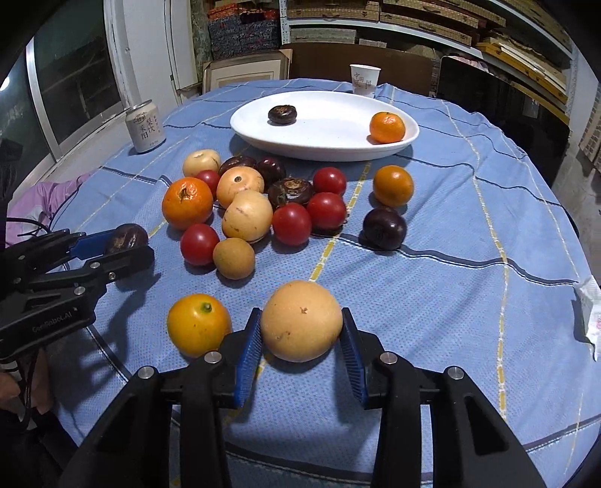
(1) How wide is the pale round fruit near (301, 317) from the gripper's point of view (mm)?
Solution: 36 mm
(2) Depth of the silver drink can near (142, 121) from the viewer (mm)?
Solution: 271 mm
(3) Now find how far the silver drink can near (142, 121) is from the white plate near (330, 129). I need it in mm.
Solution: 313 mm
